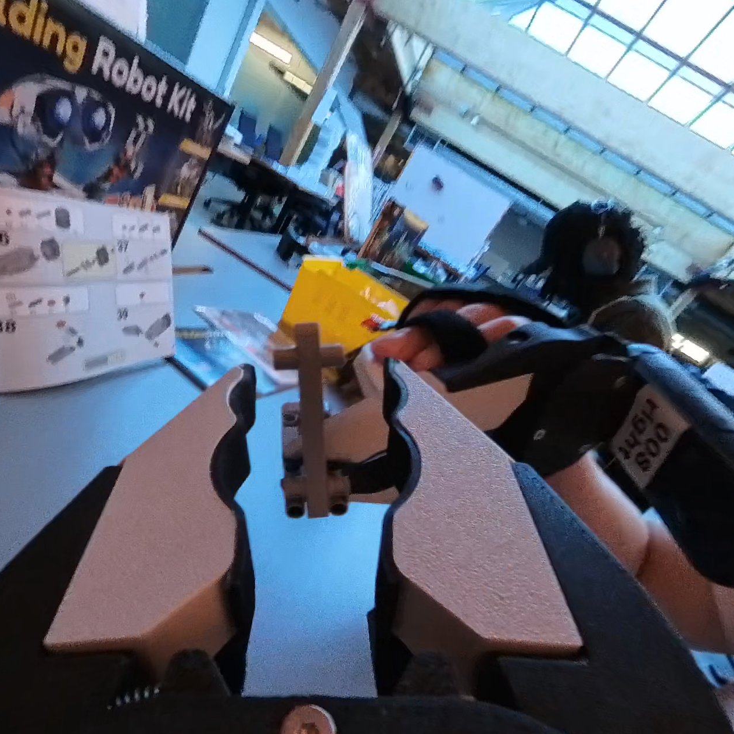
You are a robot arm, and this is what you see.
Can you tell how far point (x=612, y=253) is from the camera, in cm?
About 42.5 centimeters
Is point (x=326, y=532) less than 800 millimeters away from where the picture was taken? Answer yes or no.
Yes
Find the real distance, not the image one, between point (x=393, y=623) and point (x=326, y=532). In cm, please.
About 28.6 centimeters
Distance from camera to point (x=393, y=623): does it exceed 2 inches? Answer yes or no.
Yes
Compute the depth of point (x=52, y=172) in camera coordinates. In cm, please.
About 28.9 centimeters
